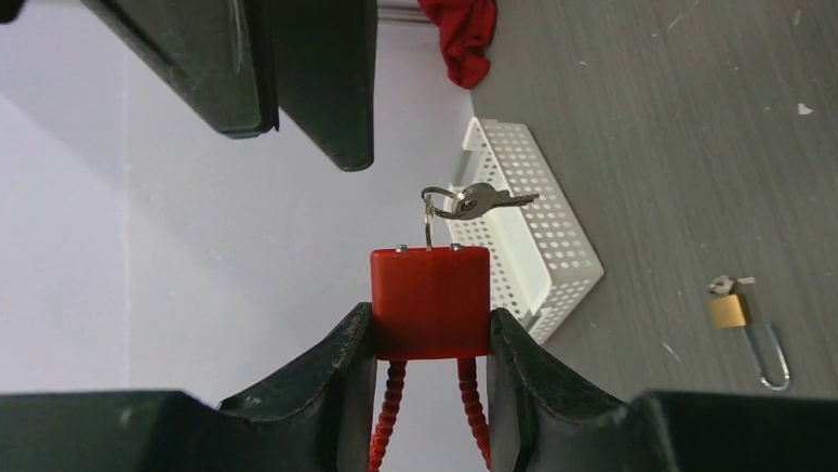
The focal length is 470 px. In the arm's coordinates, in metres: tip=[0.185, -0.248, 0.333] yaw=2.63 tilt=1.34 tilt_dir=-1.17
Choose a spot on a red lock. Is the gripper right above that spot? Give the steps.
Red lock: pixel (429, 284)
Spot straight below the gripper: right of the picture
Offset right in the picture ≈ 0.018 m, ignoring height (the point only appears left of the landing spot because of the viewpoint)
Offset up in the picture ≈ 0.017 m
Picture right, in the arm's axes = (cos(yaw), sin(yaw)) = (cos(2.63), sin(2.63)) = (-0.872, 0.490)
Picture up, in the arm's axes = (-sin(yaw), cos(yaw)) = (-0.490, -0.872)
Move = offset right × picture right + offset up × picture up = 0.018 × (-0.872, 0.490) + 0.017 × (-0.490, -0.872) = (-0.024, -0.006) m
Goal = tip + move = (0.185, -0.248) + (-0.024, -0.006) = (0.161, -0.254) m
Length of the move = √((-0.024)² + (-0.006)²) = 0.025 m
Lined up (within 0.02 m)? 0.025 ≥ 0.02, so no
